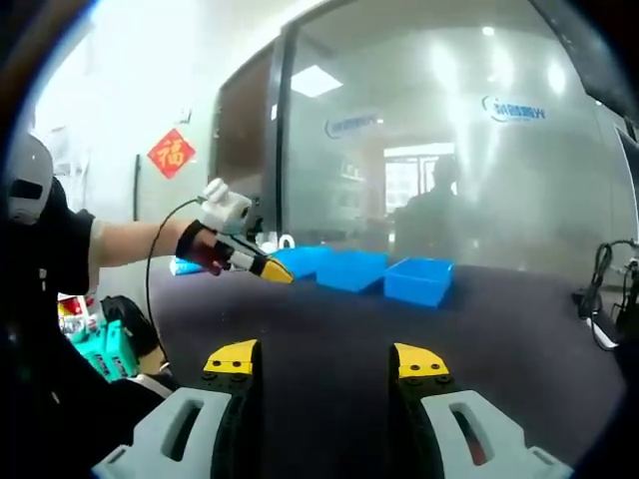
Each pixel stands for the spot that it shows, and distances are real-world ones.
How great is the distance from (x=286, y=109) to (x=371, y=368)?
1178 mm

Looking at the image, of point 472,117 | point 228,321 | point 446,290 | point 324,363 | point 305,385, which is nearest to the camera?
point 305,385

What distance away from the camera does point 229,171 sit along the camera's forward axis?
146.5cm

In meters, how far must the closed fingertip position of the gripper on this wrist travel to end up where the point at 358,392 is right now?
0.091

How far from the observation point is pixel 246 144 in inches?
50.78

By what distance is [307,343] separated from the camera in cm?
24.9

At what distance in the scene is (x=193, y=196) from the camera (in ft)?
4.789

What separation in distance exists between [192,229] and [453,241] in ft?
2.275

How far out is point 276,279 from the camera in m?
0.287

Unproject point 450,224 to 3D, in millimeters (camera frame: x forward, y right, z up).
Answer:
(602, 385, 73)

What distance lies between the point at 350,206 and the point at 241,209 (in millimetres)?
571

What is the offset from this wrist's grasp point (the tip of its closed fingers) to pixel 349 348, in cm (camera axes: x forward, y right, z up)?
(11.0, 1.2, -6.9)

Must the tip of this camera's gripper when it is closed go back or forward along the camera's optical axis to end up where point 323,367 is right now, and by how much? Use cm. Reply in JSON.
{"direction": "forward", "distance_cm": 7.5}

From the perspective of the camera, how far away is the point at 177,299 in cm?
35.3

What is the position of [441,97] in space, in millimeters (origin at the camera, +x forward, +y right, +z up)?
(518, 381, 515)

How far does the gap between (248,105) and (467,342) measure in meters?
1.735

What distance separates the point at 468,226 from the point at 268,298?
607 mm

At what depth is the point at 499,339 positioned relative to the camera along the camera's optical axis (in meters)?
0.199

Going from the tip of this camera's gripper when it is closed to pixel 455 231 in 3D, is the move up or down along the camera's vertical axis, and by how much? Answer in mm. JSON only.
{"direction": "up", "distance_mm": 106}

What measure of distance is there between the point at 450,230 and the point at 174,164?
1900mm

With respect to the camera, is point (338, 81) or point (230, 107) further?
point (230, 107)

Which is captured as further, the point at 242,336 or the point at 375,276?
the point at 375,276

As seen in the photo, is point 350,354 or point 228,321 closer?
point 350,354

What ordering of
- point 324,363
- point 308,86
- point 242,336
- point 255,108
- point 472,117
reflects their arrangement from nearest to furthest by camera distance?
point 324,363 → point 242,336 → point 472,117 → point 308,86 → point 255,108

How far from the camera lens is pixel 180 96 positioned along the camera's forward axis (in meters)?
1.133

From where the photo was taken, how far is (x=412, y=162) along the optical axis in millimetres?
641

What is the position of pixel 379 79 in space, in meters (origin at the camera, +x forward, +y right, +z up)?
(0.629, 0.194, 0.665)
